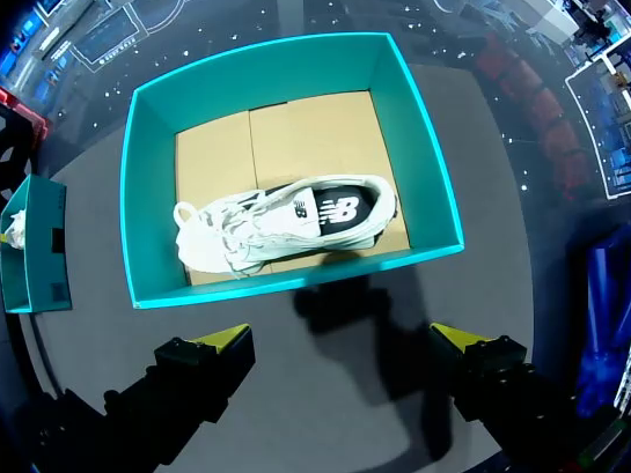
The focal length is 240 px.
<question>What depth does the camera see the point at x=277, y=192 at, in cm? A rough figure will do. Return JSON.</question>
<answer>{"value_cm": 26}</answer>
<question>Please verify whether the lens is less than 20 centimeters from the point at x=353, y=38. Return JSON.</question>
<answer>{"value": false}</answer>
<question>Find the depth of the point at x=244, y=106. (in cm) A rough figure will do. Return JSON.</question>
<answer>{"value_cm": 36}</answer>
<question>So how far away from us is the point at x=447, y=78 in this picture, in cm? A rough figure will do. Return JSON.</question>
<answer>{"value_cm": 39}</answer>
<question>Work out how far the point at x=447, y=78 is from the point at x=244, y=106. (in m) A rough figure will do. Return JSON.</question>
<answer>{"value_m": 0.42}</answer>
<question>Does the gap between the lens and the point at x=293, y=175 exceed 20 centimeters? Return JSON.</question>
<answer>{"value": true}</answer>
